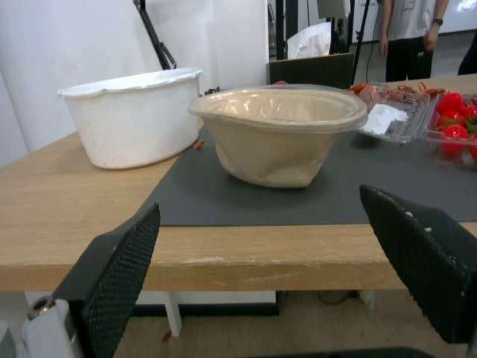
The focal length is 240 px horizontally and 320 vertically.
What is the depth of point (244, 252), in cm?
19.6
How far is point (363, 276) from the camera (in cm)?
18.0
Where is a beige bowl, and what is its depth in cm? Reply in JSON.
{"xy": [274, 132], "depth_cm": 21.9}
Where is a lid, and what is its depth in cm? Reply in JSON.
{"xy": [287, 107], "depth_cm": 32.5}
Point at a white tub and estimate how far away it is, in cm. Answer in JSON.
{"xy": [133, 120], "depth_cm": 33.3}
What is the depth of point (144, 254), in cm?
10.1
